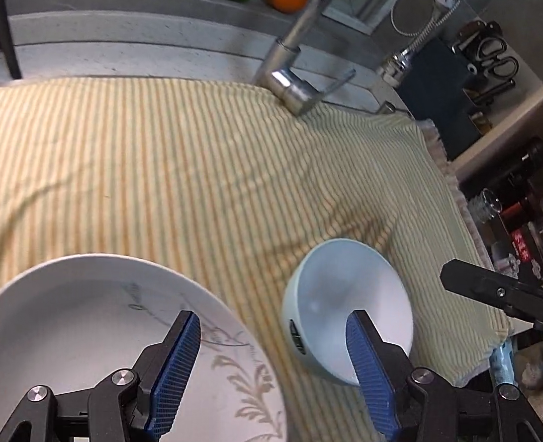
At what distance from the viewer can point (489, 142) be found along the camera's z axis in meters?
0.440

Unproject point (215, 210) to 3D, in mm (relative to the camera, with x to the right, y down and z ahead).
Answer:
(-47, -9, 258)

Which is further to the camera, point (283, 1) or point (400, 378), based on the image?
point (283, 1)

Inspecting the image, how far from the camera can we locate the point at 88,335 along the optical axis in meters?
0.146

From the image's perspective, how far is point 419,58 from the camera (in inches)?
22.27

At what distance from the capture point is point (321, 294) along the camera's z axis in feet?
0.771

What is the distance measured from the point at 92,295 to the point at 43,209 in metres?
0.096

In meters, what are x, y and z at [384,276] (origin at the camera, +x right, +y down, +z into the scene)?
(0.093, 0.045, 0.238)

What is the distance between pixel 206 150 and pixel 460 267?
23.7cm

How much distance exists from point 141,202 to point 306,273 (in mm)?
138

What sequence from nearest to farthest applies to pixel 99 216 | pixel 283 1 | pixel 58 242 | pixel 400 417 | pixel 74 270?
pixel 400 417 < pixel 74 270 < pixel 58 242 < pixel 99 216 < pixel 283 1

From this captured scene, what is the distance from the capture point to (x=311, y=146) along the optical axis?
14.38 inches

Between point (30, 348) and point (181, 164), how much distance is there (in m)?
0.194

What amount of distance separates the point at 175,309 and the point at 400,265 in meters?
0.272

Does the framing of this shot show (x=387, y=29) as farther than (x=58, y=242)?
Yes

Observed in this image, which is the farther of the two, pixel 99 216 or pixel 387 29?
pixel 387 29

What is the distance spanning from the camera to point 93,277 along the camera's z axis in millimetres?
145

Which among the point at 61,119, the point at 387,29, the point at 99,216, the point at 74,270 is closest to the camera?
the point at 74,270

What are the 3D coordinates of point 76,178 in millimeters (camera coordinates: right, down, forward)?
(-157, -36, 211)

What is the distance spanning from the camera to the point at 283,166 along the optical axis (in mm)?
323

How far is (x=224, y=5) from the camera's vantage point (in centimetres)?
38.9

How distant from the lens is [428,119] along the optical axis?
541 mm

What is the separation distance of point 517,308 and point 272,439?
0.150 m
